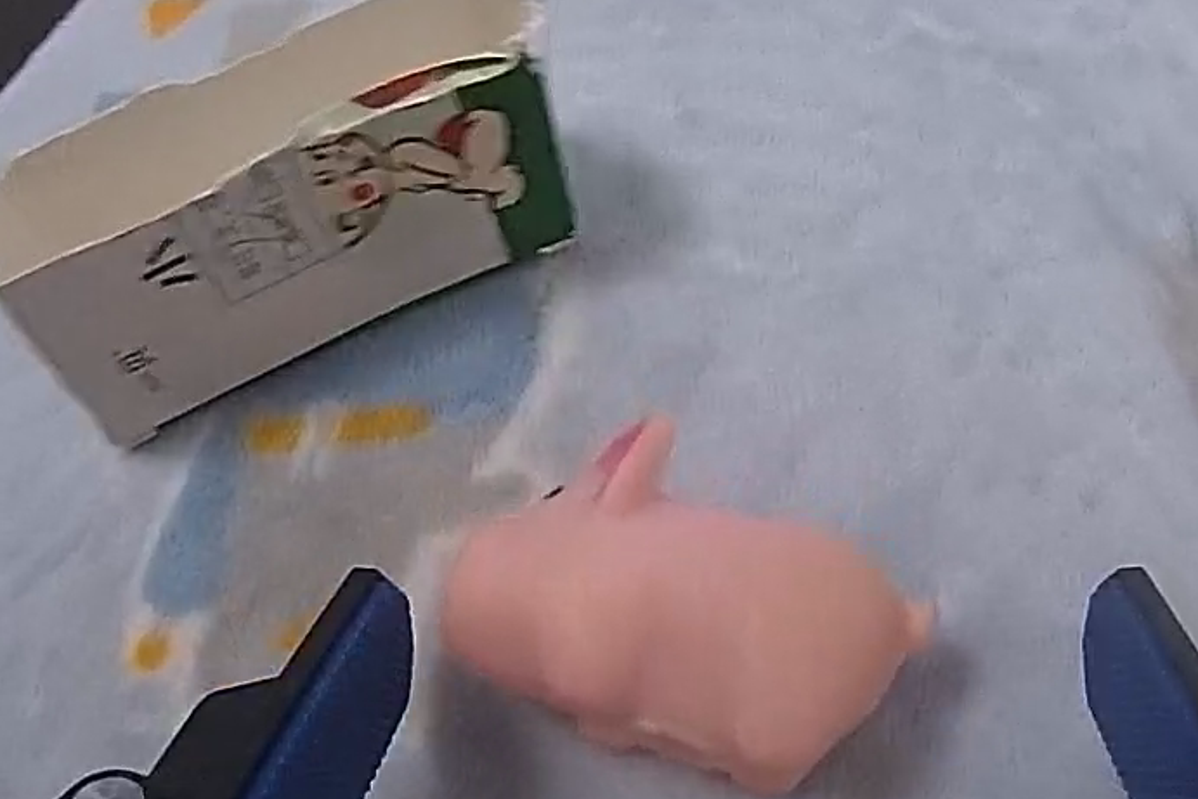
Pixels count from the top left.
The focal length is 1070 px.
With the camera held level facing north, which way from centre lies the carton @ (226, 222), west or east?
west

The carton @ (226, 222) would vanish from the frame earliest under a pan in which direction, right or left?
right

